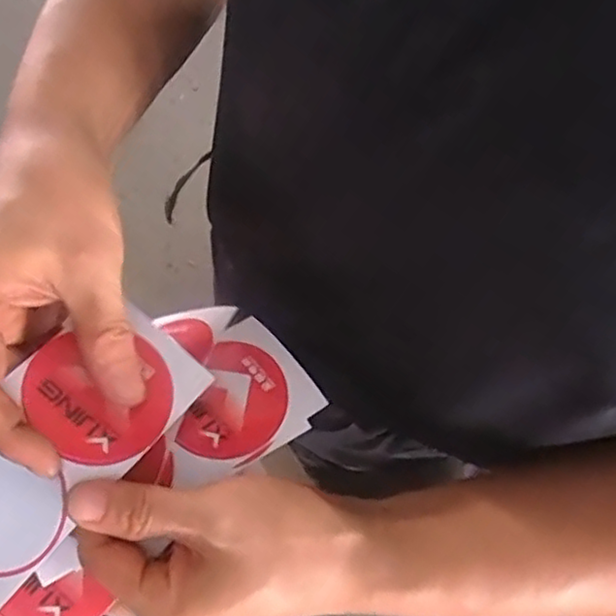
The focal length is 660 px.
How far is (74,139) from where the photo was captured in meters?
0.30

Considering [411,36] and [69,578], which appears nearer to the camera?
[411,36]

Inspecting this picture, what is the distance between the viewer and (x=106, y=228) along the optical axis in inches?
11.73

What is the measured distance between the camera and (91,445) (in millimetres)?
287

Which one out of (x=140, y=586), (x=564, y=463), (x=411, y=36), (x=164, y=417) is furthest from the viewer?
(x=564, y=463)

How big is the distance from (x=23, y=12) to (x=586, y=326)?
202.0 centimetres

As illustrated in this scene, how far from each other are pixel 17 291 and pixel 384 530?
0.19 metres

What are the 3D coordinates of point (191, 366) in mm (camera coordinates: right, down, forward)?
(-57, 28, 314)

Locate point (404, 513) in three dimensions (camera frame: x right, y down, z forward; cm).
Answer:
(4.5, 9.7, 31.1)

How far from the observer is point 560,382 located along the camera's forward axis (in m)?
0.25

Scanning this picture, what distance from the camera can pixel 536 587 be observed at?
29.2cm

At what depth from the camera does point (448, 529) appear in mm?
304

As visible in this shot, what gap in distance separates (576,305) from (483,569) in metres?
0.14

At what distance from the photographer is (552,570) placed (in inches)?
11.63

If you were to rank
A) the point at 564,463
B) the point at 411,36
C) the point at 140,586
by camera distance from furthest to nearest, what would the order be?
the point at 564,463, the point at 140,586, the point at 411,36

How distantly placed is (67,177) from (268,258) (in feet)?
0.36

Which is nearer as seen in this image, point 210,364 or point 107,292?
point 107,292

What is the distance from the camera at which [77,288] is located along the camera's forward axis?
285 millimetres

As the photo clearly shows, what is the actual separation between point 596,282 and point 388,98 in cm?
9.4

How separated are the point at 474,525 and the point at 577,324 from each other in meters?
0.13

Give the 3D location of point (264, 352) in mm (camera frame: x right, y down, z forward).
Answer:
(-24, 24, 350)

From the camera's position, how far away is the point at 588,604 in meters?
0.30
